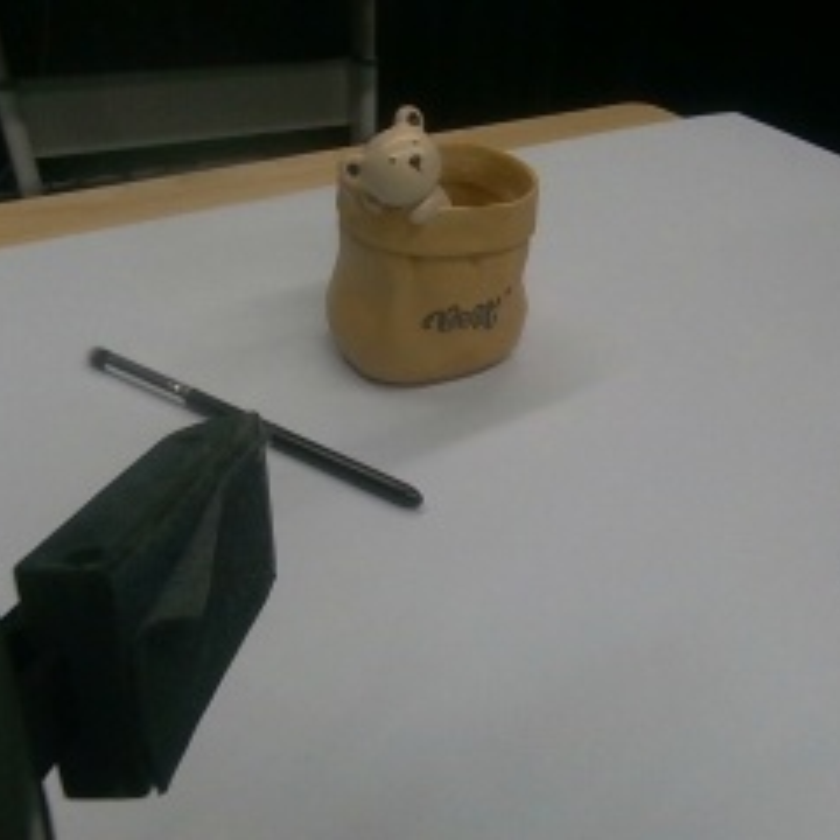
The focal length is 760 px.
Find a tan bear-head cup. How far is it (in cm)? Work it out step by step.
Location: (439, 201)
Edge pixels: (339, 239), (527, 257)
Apparent size = sqrt((527 - 339)^2 + (257 - 239)^2) = 189 px
Physical size ≈ 7.3 cm
Distance = focal length * physical size / apparent size = 760 * 7.3 / 189 = 29.4 cm
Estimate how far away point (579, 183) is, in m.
0.508
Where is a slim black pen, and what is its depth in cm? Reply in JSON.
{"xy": [117, 365], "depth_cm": 29.7}
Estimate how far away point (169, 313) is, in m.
0.336
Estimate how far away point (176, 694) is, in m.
0.072
